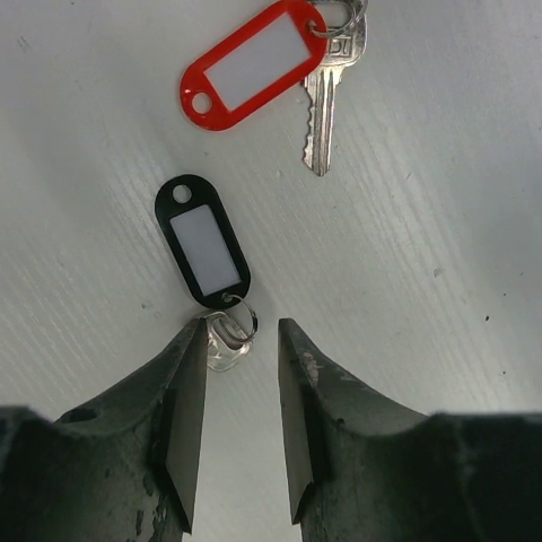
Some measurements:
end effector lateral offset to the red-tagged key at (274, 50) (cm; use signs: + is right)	1.1
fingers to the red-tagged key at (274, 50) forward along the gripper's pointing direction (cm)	5.3
